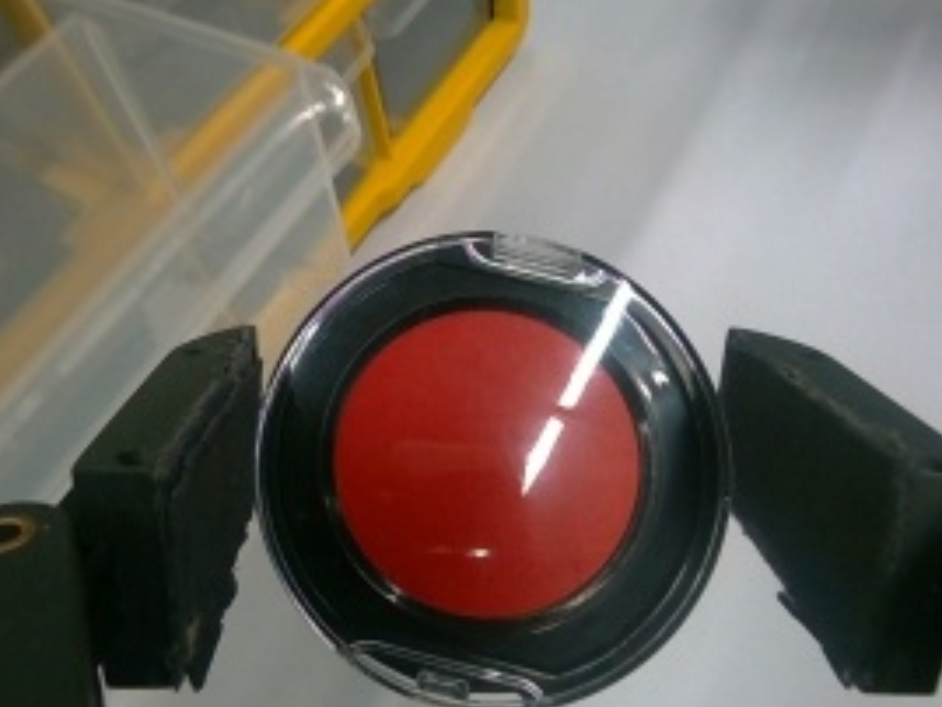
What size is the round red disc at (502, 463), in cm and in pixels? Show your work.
Real size ≈ 3.3 cm
Edge pixels: (334, 463), (639, 463)
Size in the image = 639 − 334 = 305 px
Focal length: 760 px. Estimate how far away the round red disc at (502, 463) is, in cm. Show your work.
Distance = focal length × real size ÷ size in the image = 760 × 3.3 ÷ 305 = 8.2 cm
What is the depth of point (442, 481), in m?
0.083
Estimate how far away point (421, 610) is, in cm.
8.0
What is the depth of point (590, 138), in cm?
40.9
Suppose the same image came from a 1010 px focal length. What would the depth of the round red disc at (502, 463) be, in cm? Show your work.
Distance = focal length × real size ÷ size in the image = 1010 × 3.3 ÷ 305 = 10.9 cm
